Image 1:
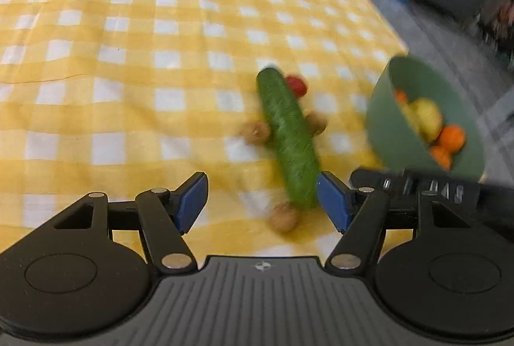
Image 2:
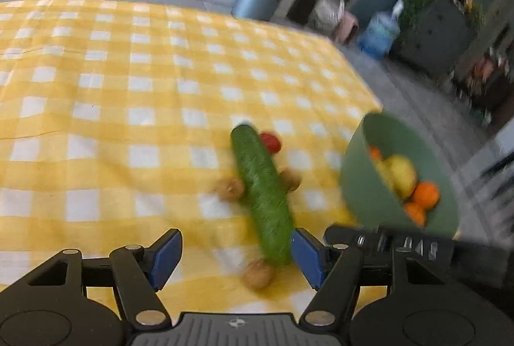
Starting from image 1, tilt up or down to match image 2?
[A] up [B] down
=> [A] up
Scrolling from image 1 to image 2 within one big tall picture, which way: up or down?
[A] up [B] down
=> [A] up
